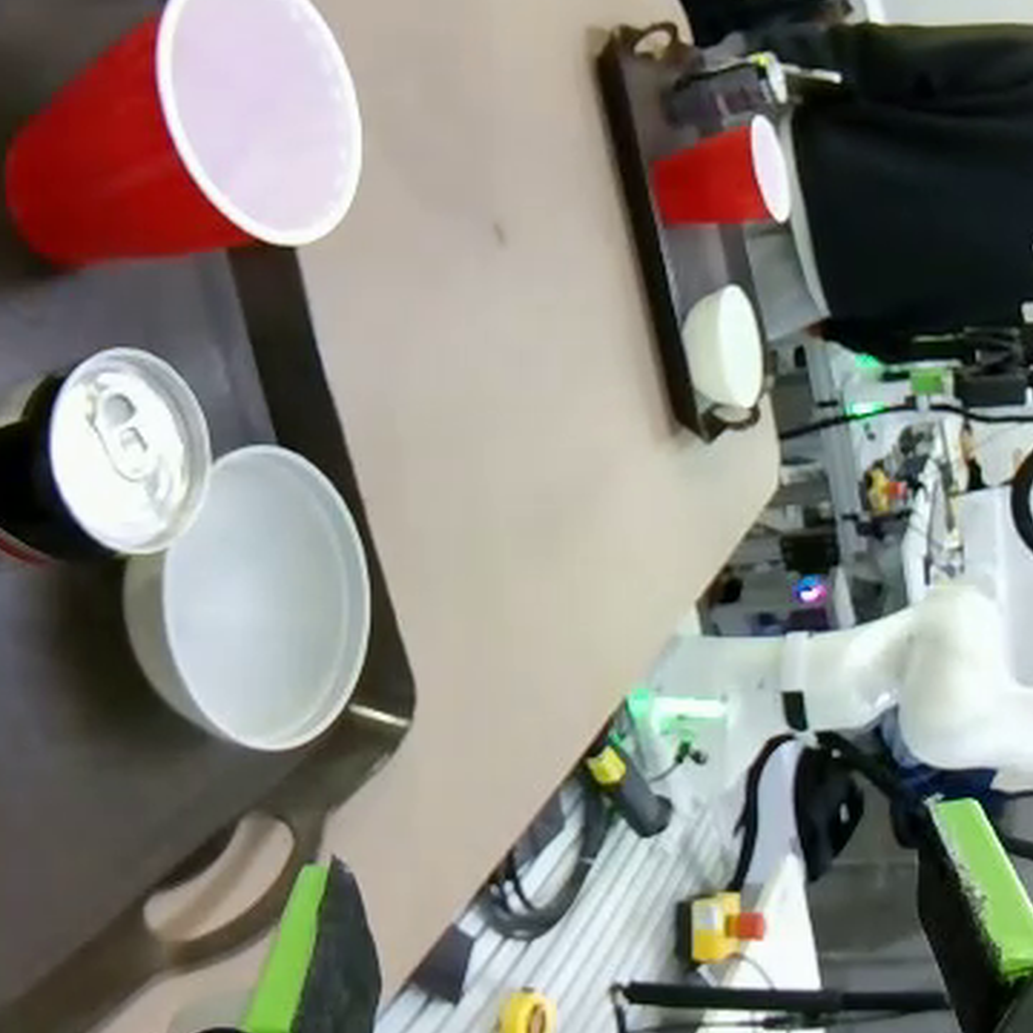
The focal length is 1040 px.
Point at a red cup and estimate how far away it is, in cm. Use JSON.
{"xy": [727, 179], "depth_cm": 90.8}
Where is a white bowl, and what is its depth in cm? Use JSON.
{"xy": [248, 621], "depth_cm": 41.0}
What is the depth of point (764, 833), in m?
1.352
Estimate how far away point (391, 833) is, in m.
0.509
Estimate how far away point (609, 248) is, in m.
0.855
